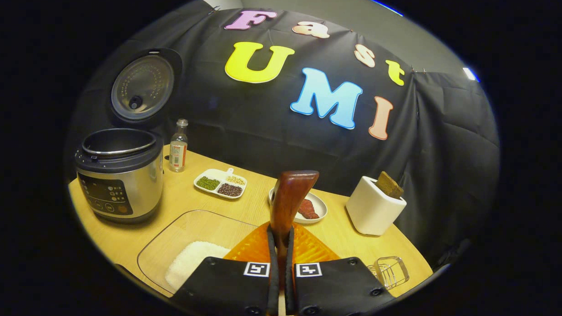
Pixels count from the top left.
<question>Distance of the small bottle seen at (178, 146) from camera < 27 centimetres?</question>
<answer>No</answer>
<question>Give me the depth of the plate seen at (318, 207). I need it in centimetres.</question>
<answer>47.0</answer>
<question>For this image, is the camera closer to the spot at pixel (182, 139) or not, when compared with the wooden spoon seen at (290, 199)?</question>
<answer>No</answer>
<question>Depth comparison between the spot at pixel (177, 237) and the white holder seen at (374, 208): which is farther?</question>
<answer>white holder seen at (374, 208)</answer>
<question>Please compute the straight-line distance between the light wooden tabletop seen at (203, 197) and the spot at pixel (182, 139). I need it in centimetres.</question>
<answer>21.8</answer>
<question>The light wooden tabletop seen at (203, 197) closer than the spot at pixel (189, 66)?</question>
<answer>Yes</answer>
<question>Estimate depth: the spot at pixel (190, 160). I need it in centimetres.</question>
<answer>53.8</answer>
